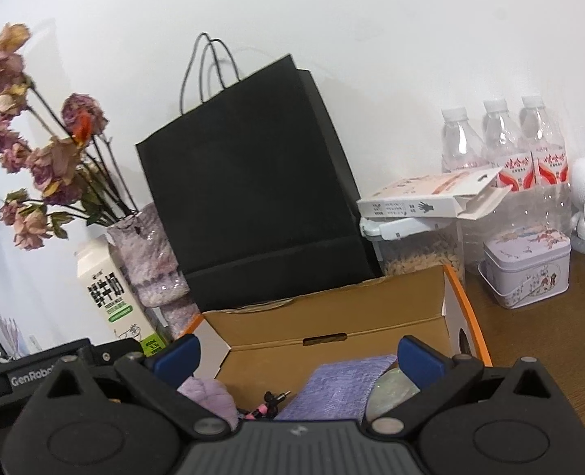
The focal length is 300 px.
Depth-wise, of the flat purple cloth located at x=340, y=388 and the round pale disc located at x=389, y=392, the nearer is the round pale disc.
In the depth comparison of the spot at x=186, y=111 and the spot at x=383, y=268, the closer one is the spot at x=383, y=268.
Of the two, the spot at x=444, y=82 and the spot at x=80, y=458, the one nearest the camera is the spot at x=80, y=458.
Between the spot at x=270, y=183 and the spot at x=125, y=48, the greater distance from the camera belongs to the spot at x=125, y=48.
